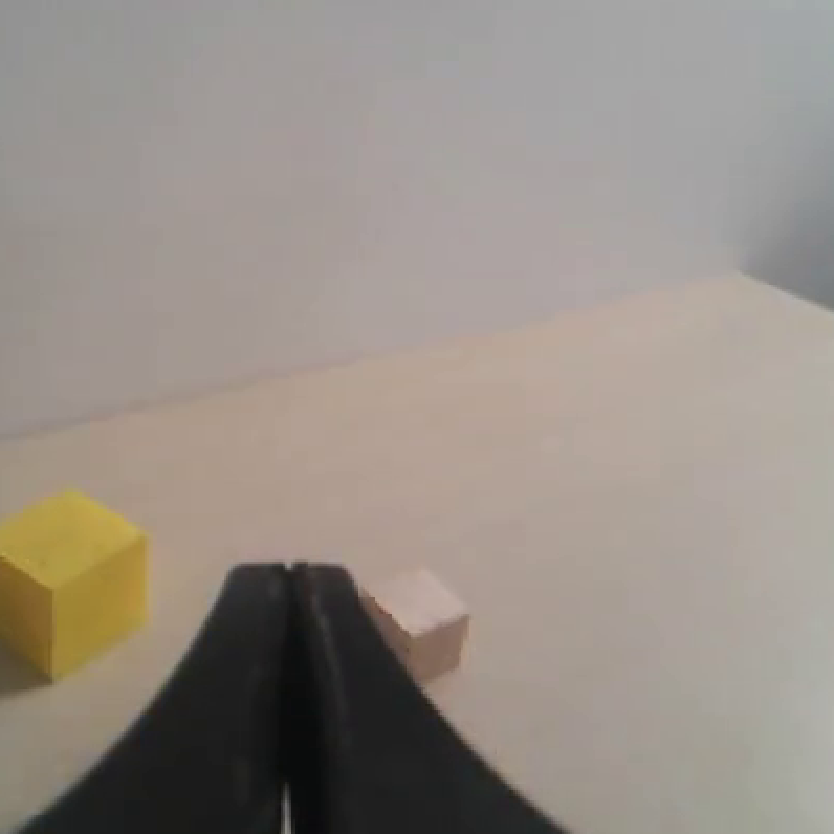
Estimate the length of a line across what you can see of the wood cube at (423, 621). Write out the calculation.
True size ≈ 5.2 cm
Opposite edges: (396, 577), (452, 668)
Size in the image = √((452 − 396)² + (668 − 577)²) = 107 px
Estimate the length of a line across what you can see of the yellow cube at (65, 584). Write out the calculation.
True size ≈ 7.9 cm
Opposite edges: (27, 507), (98, 649)
Size in the image = √((98 − 27)² + (649 − 507)²) = 159 px
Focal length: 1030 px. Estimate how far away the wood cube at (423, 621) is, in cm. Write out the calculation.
Distance from the camera = focal length × true size ÷ size in the image = 1030 × 5.2 ÷ 107 = 50.1 cm
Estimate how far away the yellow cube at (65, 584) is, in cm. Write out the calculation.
Distance from the camera = focal length × true size ÷ size in the image = 1030 × 7.9 ÷ 159 = 51.2 cm
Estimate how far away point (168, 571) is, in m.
0.579
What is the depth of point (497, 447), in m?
0.719
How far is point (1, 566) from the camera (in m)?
0.493
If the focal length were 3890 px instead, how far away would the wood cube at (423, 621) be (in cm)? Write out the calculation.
Distance from the camera = focal length × true size ÷ size in the image = 3890 × 5.2 ÷ 107 = 189.0 cm
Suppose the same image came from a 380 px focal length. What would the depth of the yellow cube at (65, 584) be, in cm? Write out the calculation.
Distance from the camera = focal length × true size ÷ size in the image = 380 × 7.9 ÷ 159 = 18.9 cm
